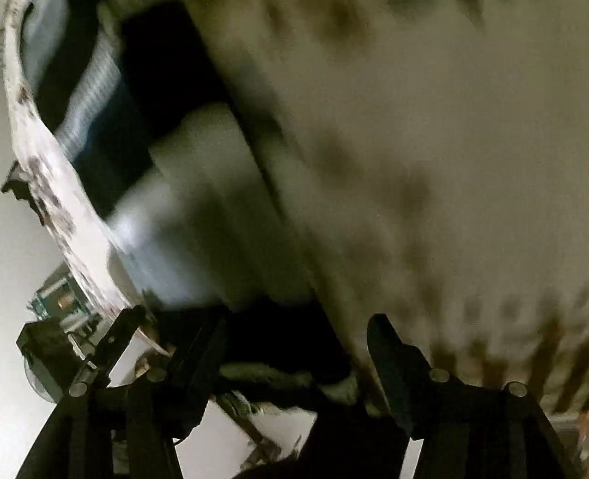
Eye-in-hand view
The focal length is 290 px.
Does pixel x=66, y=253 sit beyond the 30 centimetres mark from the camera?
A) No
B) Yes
B
